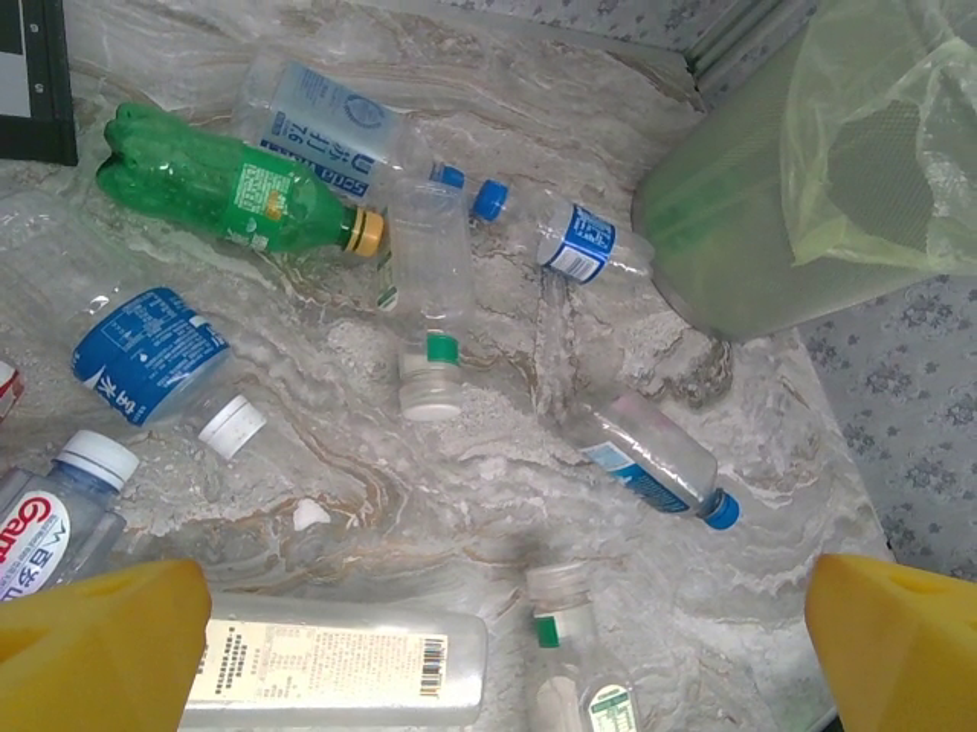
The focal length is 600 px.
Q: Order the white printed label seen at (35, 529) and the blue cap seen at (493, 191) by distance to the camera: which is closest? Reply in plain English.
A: The white printed label is in front.
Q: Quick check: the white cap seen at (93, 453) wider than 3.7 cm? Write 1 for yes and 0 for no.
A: 0
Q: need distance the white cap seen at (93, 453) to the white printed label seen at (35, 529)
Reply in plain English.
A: It's about 4.1 cm.
